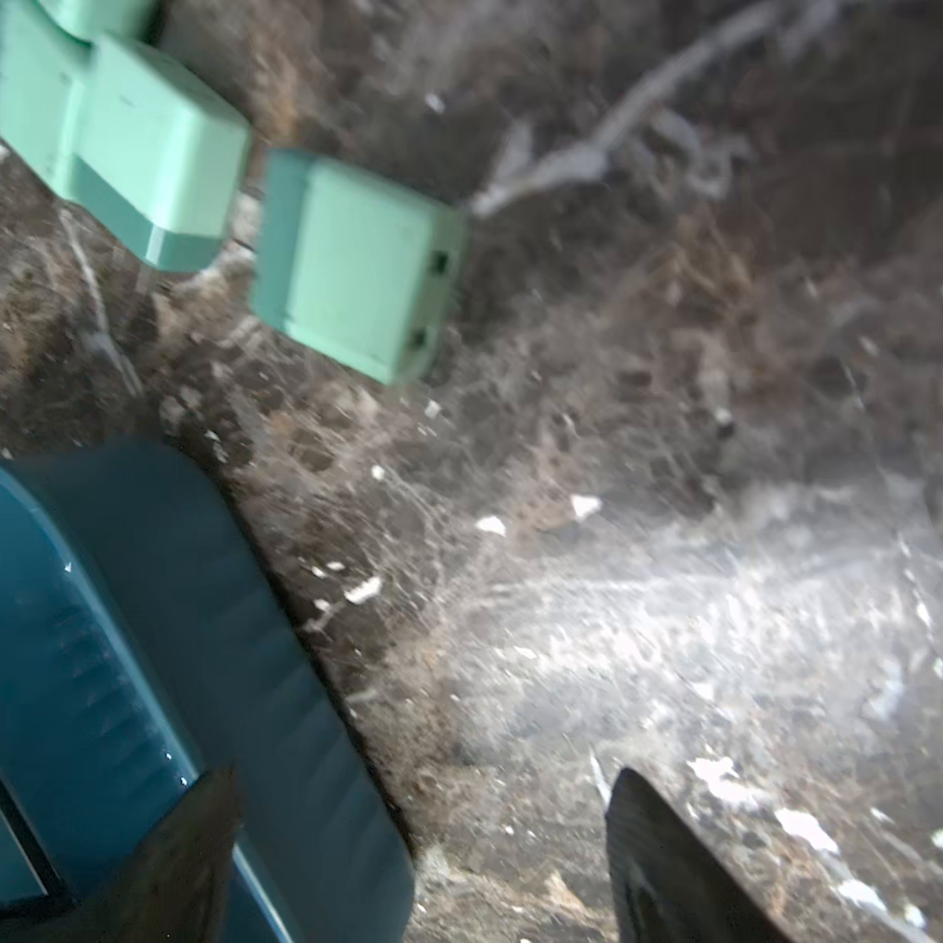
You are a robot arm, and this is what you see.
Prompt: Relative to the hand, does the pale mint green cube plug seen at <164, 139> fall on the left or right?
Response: left

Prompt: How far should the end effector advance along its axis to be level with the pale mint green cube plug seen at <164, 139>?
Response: approx. 0.101 m

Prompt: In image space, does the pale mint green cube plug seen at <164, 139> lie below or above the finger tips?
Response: above

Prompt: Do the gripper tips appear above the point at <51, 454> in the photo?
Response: no

